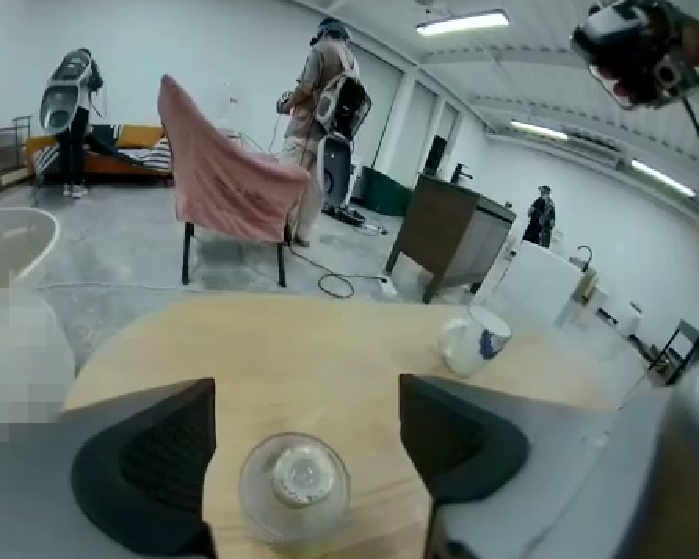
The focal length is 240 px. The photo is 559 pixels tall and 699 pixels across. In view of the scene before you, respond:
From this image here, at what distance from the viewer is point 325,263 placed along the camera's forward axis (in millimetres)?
1626

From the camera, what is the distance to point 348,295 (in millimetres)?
1380

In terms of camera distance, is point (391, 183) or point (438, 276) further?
point (391, 183)

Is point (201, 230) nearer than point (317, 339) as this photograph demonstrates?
No

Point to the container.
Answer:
(295, 484)

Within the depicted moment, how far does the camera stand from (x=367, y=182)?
391.1 centimetres

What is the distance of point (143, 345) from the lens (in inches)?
8.34

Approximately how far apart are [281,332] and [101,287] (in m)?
1.050

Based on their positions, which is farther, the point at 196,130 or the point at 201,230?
the point at 201,230

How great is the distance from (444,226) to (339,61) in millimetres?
1175

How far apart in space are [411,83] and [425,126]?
3.249 ft

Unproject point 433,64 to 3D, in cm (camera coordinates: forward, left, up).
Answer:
(315.8, -157.2, 364.2)

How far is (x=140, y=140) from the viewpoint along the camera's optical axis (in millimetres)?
1842

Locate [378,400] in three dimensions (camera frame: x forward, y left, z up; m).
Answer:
(0.275, -0.038, -0.147)

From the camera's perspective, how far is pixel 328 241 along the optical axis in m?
2.023

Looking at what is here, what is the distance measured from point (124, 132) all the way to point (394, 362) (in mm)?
3559

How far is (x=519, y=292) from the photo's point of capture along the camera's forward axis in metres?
2.430

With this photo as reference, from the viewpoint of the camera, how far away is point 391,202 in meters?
3.973
